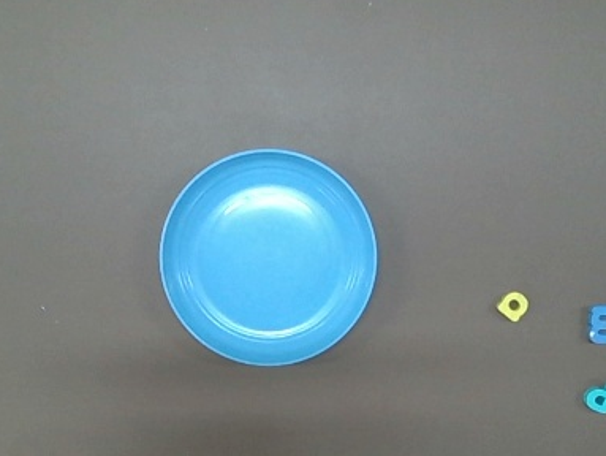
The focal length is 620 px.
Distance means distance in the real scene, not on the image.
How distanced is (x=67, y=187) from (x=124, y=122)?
0.267 ft

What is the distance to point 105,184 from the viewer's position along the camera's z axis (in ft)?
1.885

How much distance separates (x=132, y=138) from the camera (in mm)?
575

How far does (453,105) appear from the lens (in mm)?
584

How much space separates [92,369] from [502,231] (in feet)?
1.358

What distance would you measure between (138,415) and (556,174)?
0.459 meters

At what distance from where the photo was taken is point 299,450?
0.585 m

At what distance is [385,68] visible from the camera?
0.581 metres

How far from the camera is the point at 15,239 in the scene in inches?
22.53

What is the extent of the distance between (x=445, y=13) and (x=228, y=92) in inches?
8.24

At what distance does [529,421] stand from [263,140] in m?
0.374

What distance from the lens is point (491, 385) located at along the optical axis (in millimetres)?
590

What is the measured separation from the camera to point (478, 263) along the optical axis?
1.928 feet

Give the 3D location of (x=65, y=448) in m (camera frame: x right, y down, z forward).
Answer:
(-0.235, 0.218, 0.577)

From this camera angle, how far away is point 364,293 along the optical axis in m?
0.559

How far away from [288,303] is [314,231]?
0.232ft

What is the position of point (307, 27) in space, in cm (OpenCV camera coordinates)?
(0.4, -18.1, 57.8)

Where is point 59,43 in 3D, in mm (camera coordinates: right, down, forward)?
(-224, -169, 570)
